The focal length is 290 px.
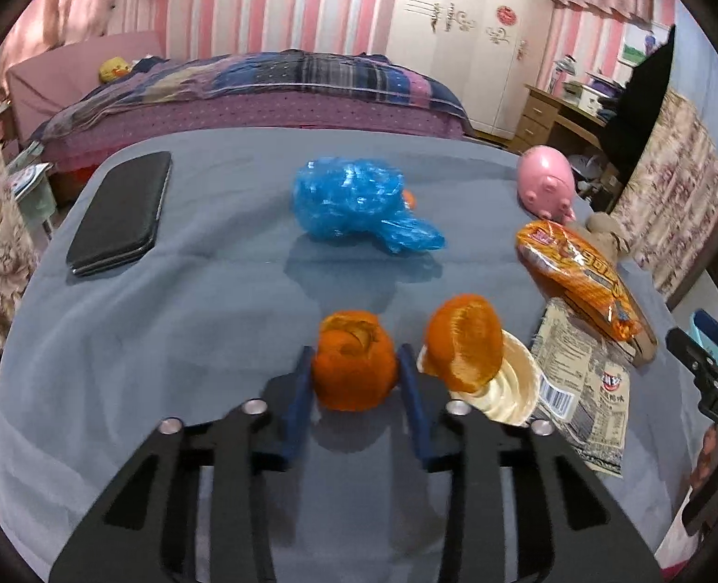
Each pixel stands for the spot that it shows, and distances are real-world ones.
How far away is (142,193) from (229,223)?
0.316ft

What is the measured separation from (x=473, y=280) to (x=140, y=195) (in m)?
0.267

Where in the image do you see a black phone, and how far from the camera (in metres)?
[120,210], 0.162 metres

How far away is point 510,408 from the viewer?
0.109 metres

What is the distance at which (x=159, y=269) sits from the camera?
5.52 inches

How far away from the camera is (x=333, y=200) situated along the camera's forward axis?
0.152 meters

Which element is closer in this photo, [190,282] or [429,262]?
[190,282]

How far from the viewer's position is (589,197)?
137.1 cm

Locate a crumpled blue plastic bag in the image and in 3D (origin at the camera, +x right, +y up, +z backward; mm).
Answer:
(356,202), at (-1, 49, -152)

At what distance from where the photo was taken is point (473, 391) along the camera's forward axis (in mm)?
115

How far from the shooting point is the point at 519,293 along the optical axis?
0.608 ft

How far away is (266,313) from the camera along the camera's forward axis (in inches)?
5.69

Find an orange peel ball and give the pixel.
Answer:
[352,373]

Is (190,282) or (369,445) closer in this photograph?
(369,445)

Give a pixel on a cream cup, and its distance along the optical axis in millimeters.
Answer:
(513, 388), 117 millimeters

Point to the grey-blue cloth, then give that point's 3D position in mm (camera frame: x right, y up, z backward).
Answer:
[170, 340], at (-96, -26, -122)

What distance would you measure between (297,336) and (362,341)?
0.044 meters

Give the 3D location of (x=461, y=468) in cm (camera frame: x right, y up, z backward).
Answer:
(2.5, -4.2, -5.6)

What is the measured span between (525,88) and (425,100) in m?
2.139

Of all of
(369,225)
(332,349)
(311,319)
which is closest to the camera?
(332,349)

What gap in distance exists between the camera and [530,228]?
21.8cm

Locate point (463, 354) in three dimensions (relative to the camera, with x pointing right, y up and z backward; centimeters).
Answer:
(4.2, -2.6, -10.9)
